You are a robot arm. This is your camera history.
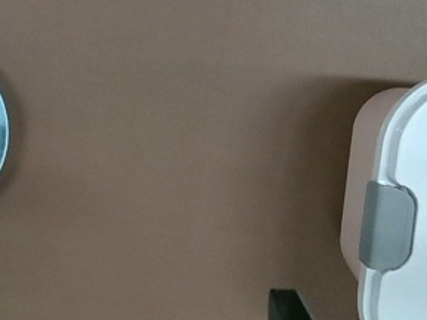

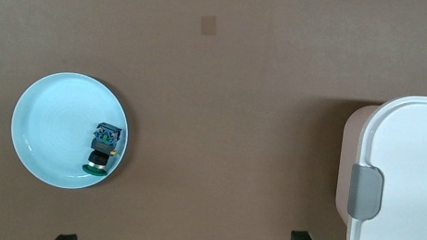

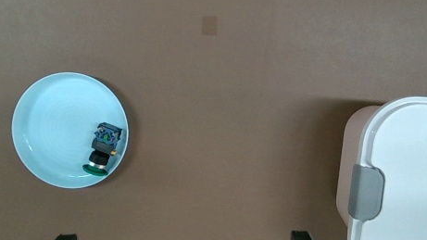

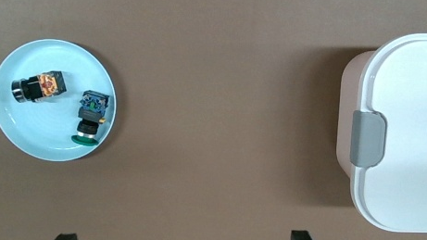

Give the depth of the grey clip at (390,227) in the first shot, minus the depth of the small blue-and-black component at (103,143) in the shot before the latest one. -0.119 metres
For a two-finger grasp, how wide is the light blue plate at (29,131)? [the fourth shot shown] ~0.189 metres
